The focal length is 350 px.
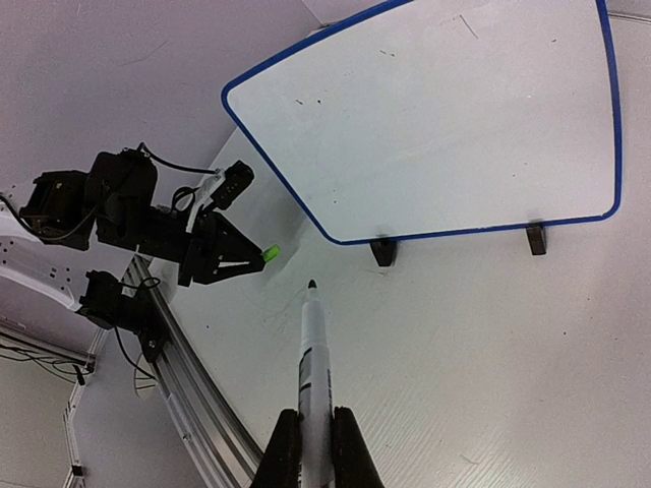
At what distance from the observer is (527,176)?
23.3 centimetres

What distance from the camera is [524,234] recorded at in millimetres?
285

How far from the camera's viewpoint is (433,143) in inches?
9.73

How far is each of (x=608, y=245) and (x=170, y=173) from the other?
78.4 centimetres

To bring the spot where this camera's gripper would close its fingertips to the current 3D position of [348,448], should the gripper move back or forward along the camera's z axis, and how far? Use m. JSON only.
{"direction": "back", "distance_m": 0.023}

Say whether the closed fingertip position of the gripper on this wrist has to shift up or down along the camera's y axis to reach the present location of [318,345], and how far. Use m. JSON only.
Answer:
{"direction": "up", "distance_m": 0.019}

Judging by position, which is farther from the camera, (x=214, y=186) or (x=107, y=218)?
(x=214, y=186)

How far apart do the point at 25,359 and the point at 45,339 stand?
8.6 cm

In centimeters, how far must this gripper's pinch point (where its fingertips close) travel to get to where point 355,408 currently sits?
25.0

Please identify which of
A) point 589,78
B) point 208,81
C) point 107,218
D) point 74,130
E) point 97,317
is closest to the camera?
point 589,78

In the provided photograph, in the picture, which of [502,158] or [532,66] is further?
[502,158]

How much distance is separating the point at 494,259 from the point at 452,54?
188 mm

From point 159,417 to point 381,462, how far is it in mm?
389

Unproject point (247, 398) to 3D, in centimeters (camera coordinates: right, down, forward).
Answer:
(-8.8, 19.1, 40.5)

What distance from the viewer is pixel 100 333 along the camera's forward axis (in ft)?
2.451

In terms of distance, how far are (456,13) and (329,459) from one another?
8.77 inches

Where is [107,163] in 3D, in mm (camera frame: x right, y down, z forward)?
(-203, -79, 290)

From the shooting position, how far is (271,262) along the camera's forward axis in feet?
1.586

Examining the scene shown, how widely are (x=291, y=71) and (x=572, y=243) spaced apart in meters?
0.273

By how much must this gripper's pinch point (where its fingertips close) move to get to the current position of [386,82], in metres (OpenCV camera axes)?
(0.044, -0.163, 0.127)

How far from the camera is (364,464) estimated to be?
65mm

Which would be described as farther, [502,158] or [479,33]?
[502,158]

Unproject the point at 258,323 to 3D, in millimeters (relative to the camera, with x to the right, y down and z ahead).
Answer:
(-78, 103, 447)

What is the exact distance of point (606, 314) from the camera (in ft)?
0.689

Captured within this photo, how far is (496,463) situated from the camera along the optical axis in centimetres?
21.7

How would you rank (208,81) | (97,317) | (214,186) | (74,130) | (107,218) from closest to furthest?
(107,218) < (214,186) < (97,317) < (74,130) < (208,81)

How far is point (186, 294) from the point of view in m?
0.594
